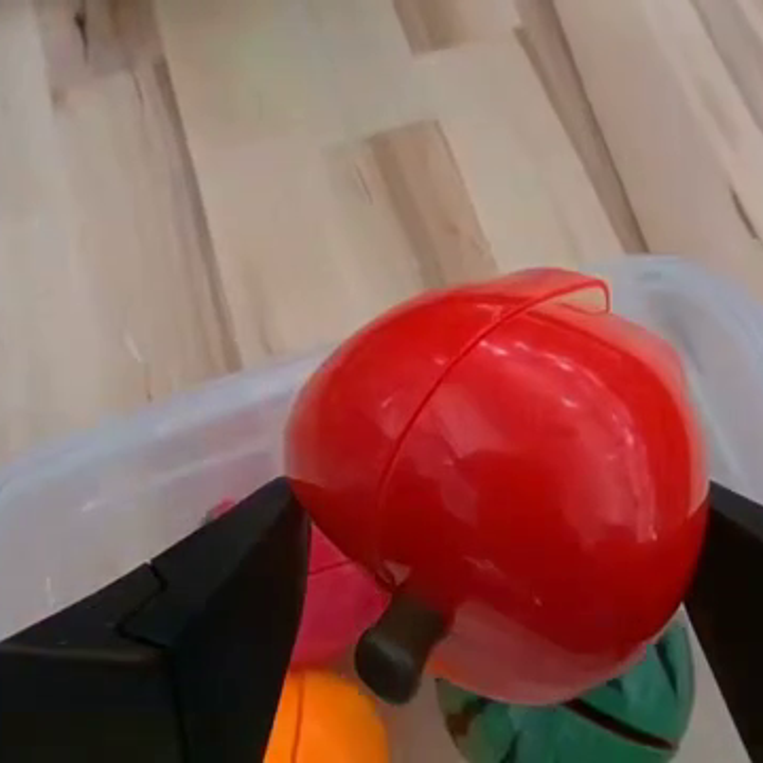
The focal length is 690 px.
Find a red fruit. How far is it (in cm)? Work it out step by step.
Pixel: (494, 477)
Edges: (415, 298), (622, 666)
Span in the image = √((622 − 415)² + (666 − 298)²) = 422 px
Physical span ≈ 5.2 cm
Depth = focal length × physical span ÷ span in the image = 690 × 5.2 ÷ 422 = 8.5 cm
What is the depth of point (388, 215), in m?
0.25
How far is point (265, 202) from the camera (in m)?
0.25
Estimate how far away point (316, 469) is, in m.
0.09
